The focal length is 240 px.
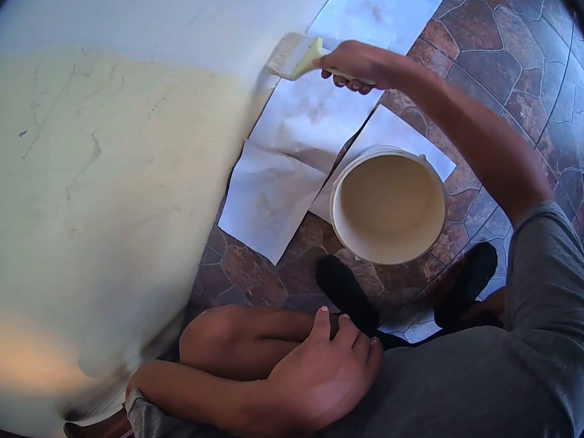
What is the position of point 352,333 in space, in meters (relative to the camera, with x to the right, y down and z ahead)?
(0.061, 0.116, 0.215)

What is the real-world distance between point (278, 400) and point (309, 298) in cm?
53.8

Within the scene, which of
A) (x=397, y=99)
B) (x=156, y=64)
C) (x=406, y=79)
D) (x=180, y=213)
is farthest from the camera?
(x=180, y=213)

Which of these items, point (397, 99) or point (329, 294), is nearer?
point (397, 99)

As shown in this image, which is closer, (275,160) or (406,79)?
(406,79)

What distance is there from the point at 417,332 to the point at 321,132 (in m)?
0.634

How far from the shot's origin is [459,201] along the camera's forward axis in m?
0.435

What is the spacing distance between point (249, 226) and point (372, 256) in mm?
373

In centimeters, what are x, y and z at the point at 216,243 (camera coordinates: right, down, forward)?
(-23.8, 7.6, 72.1)

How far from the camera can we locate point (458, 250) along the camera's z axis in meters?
0.471

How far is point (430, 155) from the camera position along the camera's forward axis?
1.391 feet

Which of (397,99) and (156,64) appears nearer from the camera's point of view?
(156,64)

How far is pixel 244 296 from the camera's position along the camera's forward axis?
76.5 centimetres

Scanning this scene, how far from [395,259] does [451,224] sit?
9.23 inches

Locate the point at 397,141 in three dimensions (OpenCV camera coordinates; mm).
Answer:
(220, -164, 442)

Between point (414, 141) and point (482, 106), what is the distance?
261 mm

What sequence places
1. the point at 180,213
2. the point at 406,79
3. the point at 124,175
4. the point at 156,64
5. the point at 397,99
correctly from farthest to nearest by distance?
the point at 180,213 → the point at 397,99 → the point at 124,175 → the point at 406,79 → the point at 156,64

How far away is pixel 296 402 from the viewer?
5.62 inches

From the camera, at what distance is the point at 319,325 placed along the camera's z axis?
0.218 m

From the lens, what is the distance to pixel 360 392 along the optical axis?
0.161 meters

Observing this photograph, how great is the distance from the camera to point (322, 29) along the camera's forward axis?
0.398 m

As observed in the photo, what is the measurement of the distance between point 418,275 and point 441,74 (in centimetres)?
48.3

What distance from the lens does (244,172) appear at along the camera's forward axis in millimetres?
578
